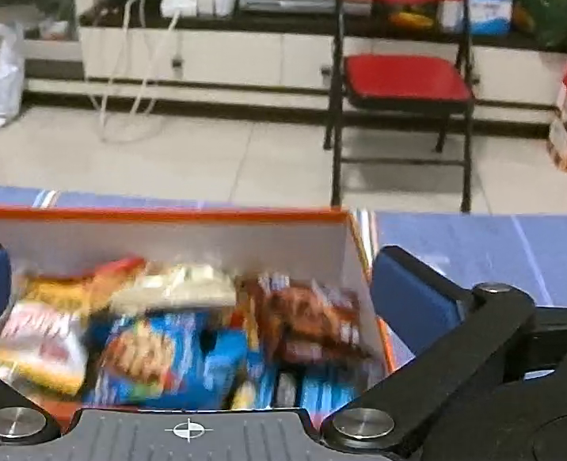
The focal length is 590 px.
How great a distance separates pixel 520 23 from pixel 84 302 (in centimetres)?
145.0

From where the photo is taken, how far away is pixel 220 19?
1503 millimetres

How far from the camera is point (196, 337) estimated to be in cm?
32.1

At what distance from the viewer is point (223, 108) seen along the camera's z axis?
1.687m

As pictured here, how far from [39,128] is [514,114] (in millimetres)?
1357

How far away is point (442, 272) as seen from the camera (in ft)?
1.669

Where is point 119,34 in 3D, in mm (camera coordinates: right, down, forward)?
(-455, -542, 1536)

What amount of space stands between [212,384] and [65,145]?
1.395m

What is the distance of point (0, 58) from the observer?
1.506m

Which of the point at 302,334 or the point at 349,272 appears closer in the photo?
the point at 302,334

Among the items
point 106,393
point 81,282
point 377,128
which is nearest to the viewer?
point 106,393

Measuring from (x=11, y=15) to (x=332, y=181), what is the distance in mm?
1176

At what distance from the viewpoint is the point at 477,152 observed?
1548mm

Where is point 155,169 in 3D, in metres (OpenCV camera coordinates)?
(-0.318, -0.151, 1.447)

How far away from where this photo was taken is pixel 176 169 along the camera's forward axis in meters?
1.451

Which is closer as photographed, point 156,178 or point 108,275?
point 108,275

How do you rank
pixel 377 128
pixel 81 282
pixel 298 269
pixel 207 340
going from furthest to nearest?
pixel 377 128
pixel 298 269
pixel 81 282
pixel 207 340

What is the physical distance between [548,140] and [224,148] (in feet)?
3.000

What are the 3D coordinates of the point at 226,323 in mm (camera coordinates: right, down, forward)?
(-32, 55, 344)

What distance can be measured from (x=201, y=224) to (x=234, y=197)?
3.192 feet

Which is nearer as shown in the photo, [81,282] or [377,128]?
[81,282]

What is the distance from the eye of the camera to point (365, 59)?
1329mm

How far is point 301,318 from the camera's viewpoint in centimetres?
31.5
